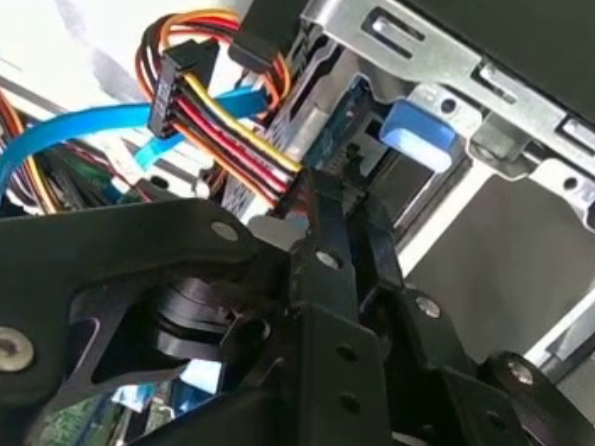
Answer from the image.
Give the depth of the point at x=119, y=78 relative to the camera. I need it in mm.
Looks like 309 mm.
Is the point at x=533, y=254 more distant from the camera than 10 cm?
yes
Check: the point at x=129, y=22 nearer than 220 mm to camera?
no
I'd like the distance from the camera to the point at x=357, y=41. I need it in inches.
Depth: 5.2 in.
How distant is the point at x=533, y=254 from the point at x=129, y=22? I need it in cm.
Roughly 19.6 cm.
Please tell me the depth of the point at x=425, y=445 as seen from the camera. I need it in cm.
Depth: 9.3 cm.
